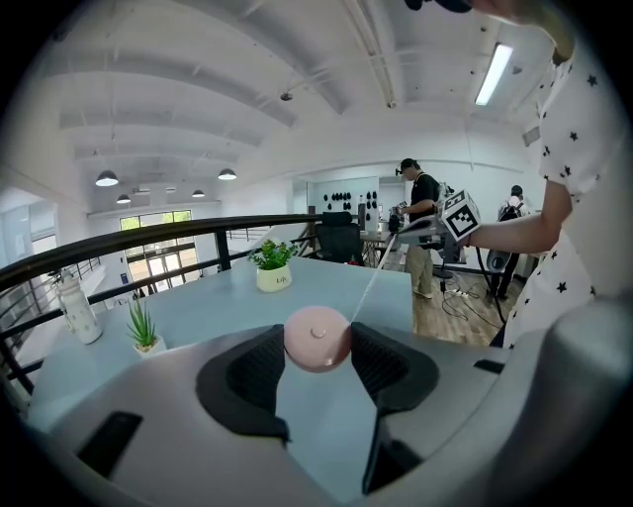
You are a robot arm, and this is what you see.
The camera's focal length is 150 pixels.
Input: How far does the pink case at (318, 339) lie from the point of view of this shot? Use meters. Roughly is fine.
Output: 0.09 m
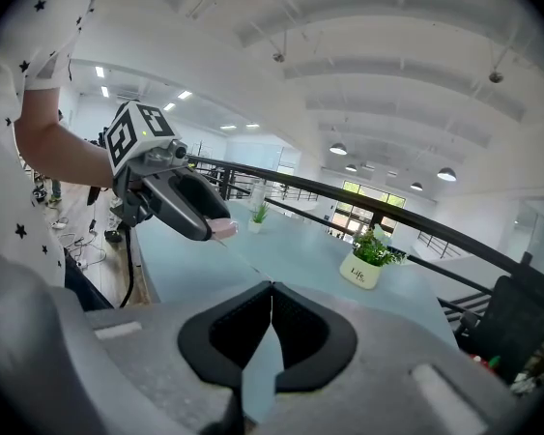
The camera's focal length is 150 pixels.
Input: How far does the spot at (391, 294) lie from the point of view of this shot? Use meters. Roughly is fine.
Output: 0.36 m
